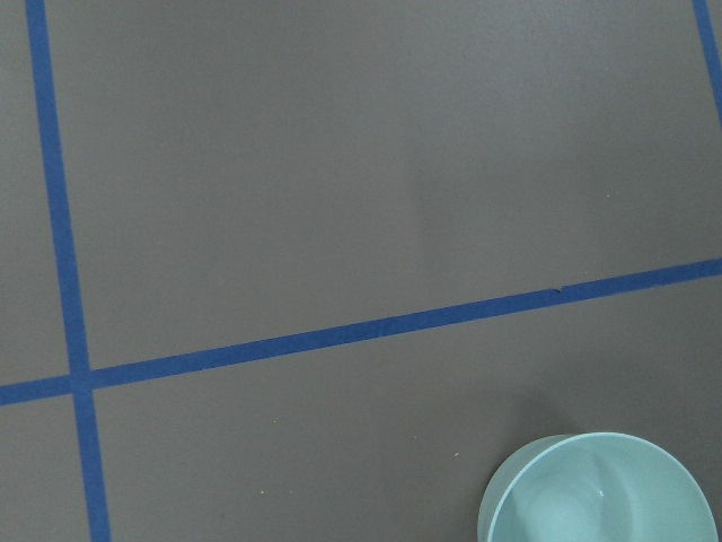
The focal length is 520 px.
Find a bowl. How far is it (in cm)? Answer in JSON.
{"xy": [590, 486], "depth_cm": 30.3}
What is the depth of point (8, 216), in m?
0.28
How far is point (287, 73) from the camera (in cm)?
30.4
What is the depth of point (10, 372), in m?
0.27
